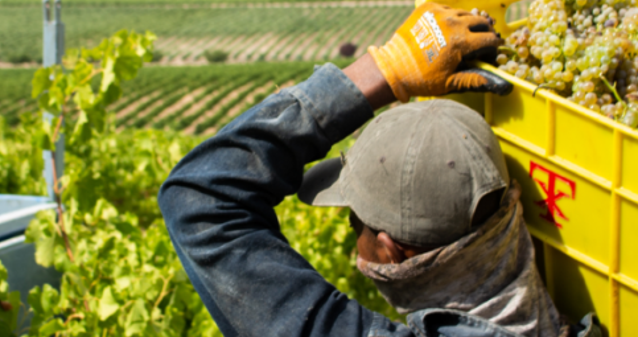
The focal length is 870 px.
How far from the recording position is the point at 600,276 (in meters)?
1.47

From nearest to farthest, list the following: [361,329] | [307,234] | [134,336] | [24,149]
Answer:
[361,329]
[134,336]
[307,234]
[24,149]

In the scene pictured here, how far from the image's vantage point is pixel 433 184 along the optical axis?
4.25 ft

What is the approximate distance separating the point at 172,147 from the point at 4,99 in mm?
34741

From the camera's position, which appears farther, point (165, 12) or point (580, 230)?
point (165, 12)

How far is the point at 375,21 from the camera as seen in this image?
208 ft

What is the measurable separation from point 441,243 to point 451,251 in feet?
0.11

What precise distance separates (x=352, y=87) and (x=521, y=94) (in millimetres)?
295

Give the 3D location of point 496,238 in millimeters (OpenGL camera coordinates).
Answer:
(271, -108, -1350)

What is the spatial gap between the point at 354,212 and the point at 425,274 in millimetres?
162

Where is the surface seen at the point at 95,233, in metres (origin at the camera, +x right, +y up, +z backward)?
(-0.71, -0.21, -2.74)

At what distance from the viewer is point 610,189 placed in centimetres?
137

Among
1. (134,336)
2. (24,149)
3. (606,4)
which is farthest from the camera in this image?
(24,149)

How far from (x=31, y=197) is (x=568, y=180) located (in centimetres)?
322

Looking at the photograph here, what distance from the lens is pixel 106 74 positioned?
2.38 metres

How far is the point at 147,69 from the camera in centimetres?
4957

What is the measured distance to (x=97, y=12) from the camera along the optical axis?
72596 mm

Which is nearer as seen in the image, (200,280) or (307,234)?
(200,280)

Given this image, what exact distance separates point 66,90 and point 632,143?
1.62 m

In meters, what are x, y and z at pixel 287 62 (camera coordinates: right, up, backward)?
(-1.81, 5.97, -49.10)

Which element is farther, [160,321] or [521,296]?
[160,321]

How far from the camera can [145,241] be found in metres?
3.16

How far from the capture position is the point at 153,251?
3.00 meters
